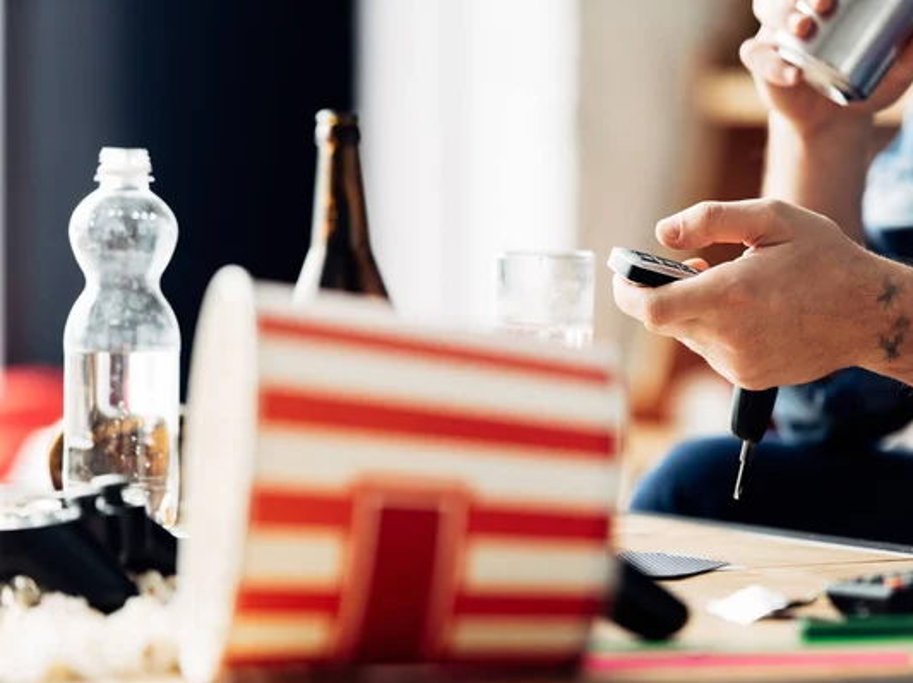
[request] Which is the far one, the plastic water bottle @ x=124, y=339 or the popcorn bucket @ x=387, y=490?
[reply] The plastic water bottle, I'd say.
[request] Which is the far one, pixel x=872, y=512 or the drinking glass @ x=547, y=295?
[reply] Pixel x=872, y=512, I'd say.
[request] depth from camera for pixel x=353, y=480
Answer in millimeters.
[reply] Roughly 1023 mm from the viewpoint.
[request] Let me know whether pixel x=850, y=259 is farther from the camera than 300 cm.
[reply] no
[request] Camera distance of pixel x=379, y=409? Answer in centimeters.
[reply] 103.1 cm, roughly.
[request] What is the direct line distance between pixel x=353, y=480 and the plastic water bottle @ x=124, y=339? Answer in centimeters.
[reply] Approximately 47.6 cm.
